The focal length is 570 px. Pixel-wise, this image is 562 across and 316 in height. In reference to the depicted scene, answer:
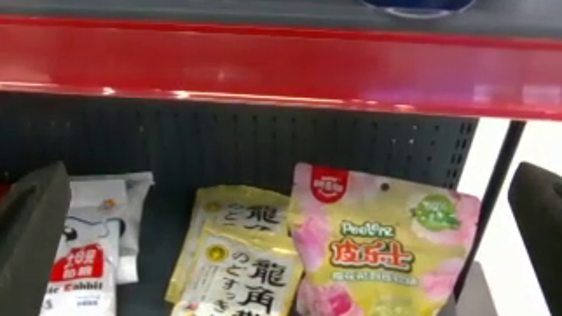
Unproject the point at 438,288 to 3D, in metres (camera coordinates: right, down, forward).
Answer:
(0.152, 0.127, 0.558)

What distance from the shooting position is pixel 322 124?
2.417ft

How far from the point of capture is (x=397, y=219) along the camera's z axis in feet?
1.765

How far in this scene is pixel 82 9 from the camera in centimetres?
29.9

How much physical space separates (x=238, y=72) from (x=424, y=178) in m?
0.522

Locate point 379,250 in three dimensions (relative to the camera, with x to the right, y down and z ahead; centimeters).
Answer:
(9.4, 9.0, 55.3)

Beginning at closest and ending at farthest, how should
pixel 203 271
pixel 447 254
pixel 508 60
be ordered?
pixel 508 60
pixel 447 254
pixel 203 271

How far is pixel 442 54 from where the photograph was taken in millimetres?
293

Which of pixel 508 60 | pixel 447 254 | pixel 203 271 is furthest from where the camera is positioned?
pixel 203 271

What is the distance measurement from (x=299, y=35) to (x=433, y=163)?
1.662 feet

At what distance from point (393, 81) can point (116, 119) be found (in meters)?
0.518

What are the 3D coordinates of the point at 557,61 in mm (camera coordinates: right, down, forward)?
(135, -46, 295)

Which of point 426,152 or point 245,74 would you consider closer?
point 245,74

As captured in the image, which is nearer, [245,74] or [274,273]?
[245,74]

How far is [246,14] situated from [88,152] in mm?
551

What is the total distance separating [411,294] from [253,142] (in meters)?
0.293

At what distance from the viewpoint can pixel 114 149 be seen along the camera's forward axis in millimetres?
773

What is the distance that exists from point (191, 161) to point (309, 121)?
0.172 m

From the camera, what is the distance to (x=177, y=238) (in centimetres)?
73.2

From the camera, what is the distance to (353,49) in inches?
11.54

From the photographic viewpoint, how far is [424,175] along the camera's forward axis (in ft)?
2.529

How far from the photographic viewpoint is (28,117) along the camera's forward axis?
747 millimetres
